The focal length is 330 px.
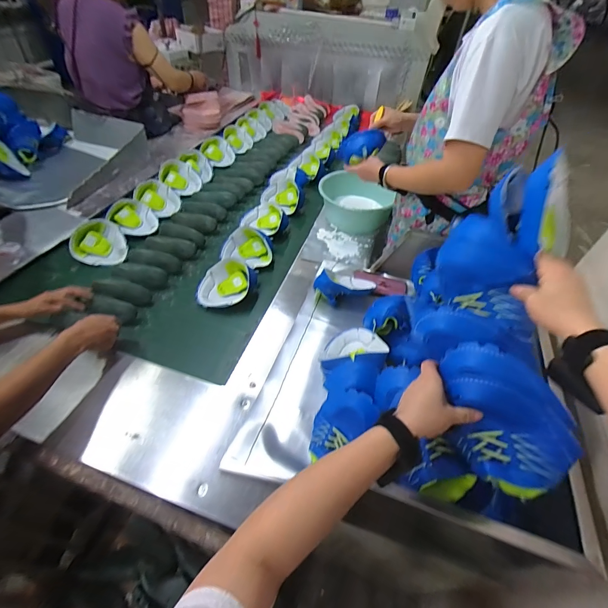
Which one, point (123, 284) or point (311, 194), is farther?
point (311, 194)

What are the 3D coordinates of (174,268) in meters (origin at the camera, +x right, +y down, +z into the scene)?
(-0.442, -0.121, 1.114)

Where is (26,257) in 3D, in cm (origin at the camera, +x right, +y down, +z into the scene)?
(-92.2, -15.5, 108.3)

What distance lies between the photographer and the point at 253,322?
0.98m

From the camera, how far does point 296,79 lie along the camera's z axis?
201.6 centimetres

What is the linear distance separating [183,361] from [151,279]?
29.1cm

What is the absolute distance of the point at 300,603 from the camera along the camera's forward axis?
1059mm

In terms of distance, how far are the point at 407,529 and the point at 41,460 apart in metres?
1.12

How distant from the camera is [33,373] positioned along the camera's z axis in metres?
0.64

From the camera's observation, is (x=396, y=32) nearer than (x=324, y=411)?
No

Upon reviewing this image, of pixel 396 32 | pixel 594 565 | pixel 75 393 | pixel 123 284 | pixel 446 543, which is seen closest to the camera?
pixel 594 565

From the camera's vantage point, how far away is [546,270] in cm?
38.3

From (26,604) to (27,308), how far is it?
826 millimetres

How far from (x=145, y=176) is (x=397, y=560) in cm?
163.2

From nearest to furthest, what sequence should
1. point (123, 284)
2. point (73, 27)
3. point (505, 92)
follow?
point (505, 92)
point (123, 284)
point (73, 27)

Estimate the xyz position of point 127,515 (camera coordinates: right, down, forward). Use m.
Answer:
(-0.611, 0.730, 1.127)

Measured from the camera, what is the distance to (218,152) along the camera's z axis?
5.047ft

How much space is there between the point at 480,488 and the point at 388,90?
2118mm

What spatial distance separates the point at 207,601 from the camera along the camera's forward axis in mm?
262

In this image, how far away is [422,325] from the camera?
47.7 cm

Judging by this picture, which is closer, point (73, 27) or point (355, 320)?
point (355, 320)

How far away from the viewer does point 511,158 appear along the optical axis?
2.561ft

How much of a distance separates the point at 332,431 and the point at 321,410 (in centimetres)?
6.2
